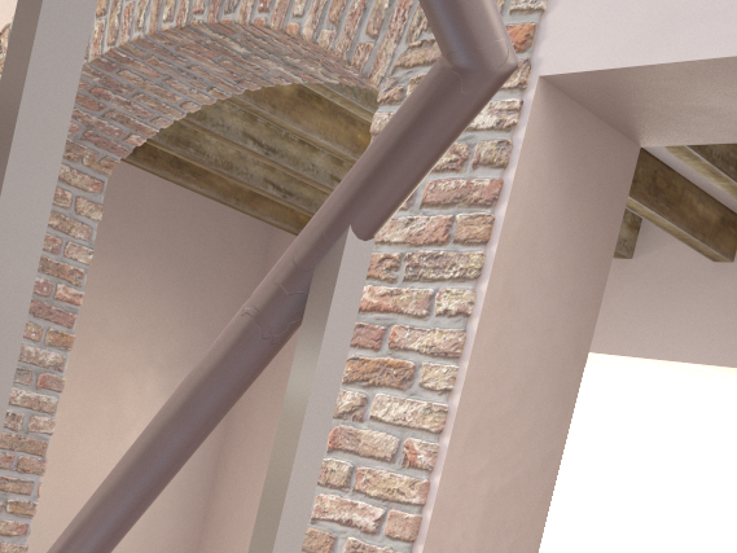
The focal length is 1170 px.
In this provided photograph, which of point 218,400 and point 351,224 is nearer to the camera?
point 351,224

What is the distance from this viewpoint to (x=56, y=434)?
267 inches

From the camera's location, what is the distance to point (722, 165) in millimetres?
4278

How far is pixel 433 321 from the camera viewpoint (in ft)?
8.22

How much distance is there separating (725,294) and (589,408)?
398 centimetres

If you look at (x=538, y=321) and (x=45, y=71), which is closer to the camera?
(x=45, y=71)

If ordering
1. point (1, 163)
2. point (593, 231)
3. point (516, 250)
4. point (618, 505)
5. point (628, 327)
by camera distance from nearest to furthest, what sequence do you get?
point (1, 163) → point (516, 250) → point (593, 231) → point (628, 327) → point (618, 505)

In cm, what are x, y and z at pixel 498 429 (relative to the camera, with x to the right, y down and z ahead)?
(27, 32, 248)

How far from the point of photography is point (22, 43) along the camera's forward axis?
678 mm

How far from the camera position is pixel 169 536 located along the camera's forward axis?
7334 millimetres

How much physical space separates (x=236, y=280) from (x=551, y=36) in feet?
17.4

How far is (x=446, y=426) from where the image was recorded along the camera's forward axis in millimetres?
2402

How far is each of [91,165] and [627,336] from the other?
267cm

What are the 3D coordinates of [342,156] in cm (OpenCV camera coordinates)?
(-11, -49, 530)

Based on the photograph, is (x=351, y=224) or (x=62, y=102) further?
(x=351, y=224)

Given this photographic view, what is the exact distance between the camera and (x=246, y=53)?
3.61 metres

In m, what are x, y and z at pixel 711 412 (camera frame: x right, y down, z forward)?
(2.00, 0.78, 6.87)

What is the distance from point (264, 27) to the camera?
3229 mm

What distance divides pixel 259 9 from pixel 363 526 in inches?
57.2

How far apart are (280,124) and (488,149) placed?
8.66 ft

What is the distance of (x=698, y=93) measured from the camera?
239cm

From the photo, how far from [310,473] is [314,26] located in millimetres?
2249

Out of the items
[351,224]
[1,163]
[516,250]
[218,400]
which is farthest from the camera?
[516,250]
